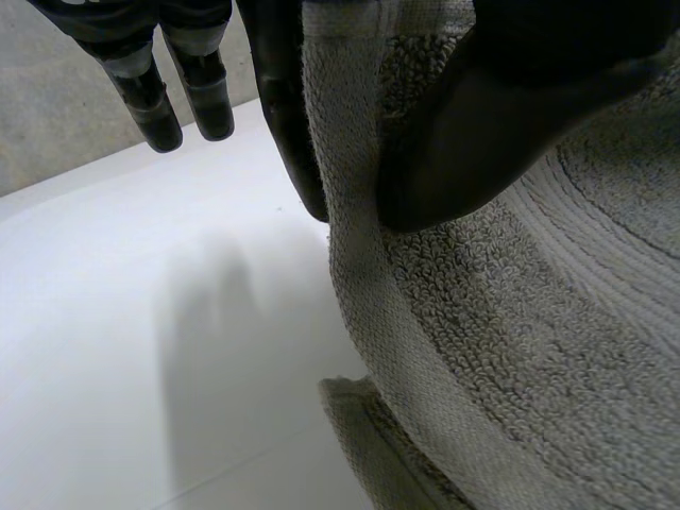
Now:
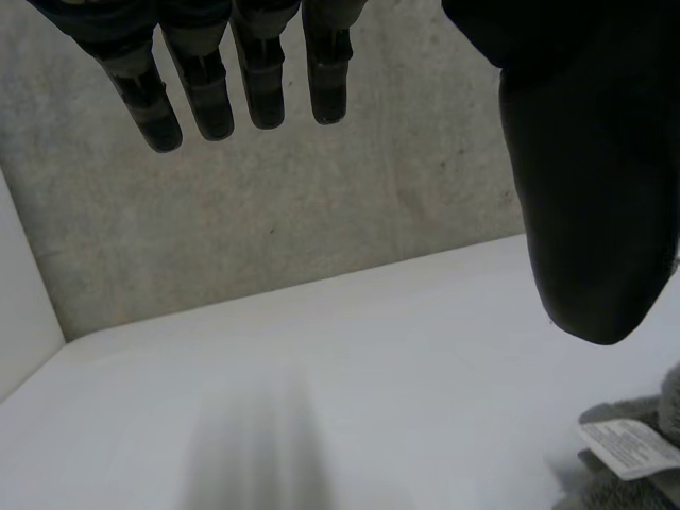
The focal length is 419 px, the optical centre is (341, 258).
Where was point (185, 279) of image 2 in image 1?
[92, 117]
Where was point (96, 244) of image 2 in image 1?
out of view
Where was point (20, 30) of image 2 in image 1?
out of view
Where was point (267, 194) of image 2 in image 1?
out of view
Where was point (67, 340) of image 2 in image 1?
out of view
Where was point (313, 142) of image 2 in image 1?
out of view
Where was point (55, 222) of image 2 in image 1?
out of view
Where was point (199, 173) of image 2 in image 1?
out of view
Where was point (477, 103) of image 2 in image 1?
out of view
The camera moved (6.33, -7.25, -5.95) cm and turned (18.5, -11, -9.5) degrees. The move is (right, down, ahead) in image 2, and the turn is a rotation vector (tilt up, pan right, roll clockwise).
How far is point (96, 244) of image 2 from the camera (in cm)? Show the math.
Match in image 1: out of view, so can't triangulate
Depth: about 64.6 cm
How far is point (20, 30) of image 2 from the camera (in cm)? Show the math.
Match in image 1: out of view, so can't triangulate
Depth: about 56.8 cm
